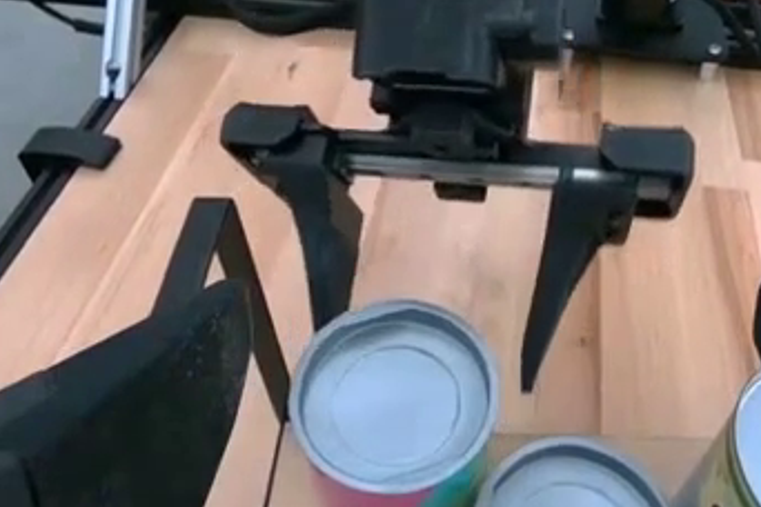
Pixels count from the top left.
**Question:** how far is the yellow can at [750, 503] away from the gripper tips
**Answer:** 122 millimetres.

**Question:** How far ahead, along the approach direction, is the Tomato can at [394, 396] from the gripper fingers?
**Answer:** 90 millimetres.

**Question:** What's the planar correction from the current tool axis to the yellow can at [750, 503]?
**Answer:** Right: 68 millimetres, then down: 88 millimetres.

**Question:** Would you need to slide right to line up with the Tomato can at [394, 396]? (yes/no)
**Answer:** No.

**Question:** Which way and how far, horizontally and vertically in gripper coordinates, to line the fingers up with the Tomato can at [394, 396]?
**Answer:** Left: 27 millimetres, then down: 85 millimetres.

